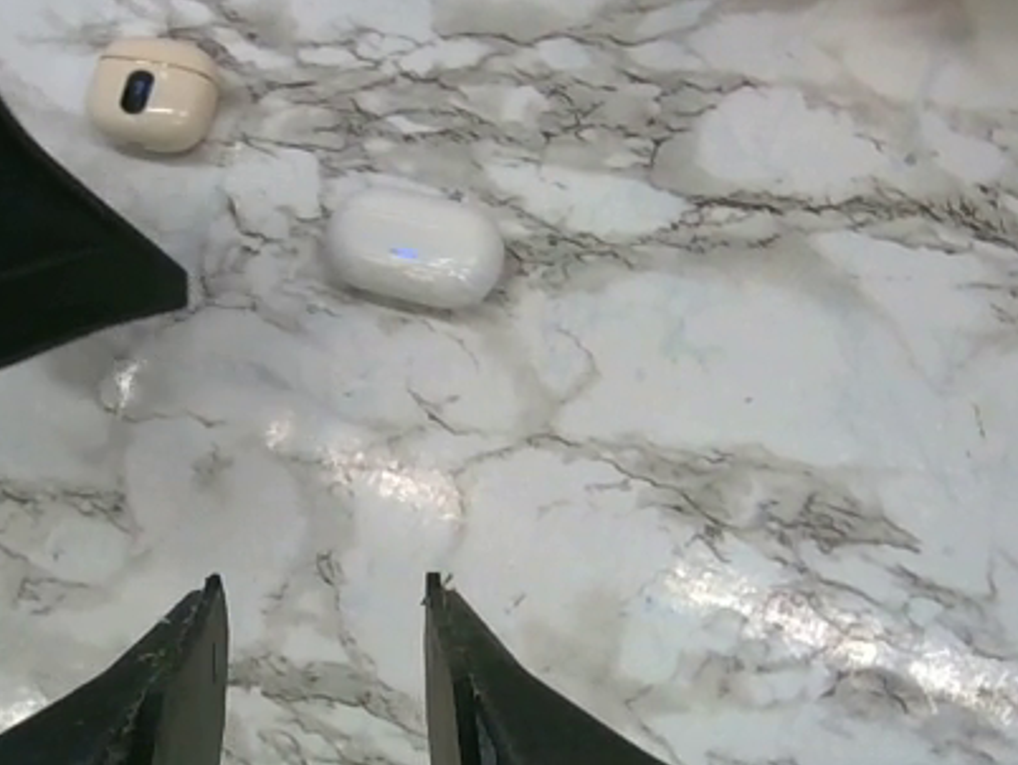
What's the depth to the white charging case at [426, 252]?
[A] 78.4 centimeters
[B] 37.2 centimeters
B
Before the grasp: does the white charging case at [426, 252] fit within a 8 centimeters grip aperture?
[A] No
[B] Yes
B
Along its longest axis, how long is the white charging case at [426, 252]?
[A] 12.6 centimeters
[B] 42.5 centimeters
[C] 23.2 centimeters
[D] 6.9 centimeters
D
